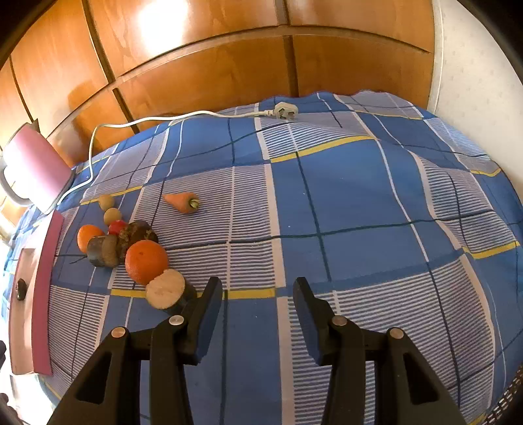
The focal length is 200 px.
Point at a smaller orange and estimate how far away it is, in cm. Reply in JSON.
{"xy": [88, 236], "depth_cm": 16.5}
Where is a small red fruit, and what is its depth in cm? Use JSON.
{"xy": [117, 227], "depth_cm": 18.1}
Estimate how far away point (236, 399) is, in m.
0.09
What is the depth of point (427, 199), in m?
0.15
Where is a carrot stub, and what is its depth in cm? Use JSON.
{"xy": [182, 202], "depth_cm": 18.7}
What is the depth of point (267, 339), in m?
0.12
